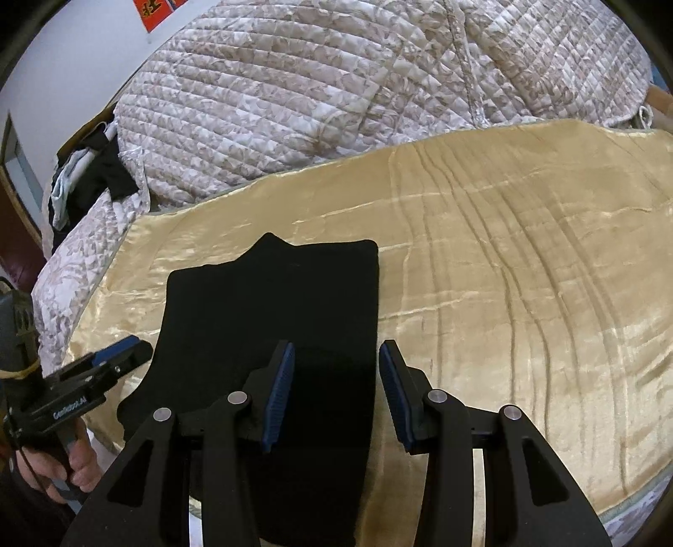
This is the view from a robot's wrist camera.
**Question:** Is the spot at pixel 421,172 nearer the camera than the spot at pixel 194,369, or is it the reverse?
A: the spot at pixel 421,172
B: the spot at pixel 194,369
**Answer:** B: the spot at pixel 194,369

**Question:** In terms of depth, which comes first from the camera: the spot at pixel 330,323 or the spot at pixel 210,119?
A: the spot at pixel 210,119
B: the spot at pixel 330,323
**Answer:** B: the spot at pixel 330,323

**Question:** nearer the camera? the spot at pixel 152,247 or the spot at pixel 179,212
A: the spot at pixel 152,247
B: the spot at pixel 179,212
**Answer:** A: the spot at pixel 152,247

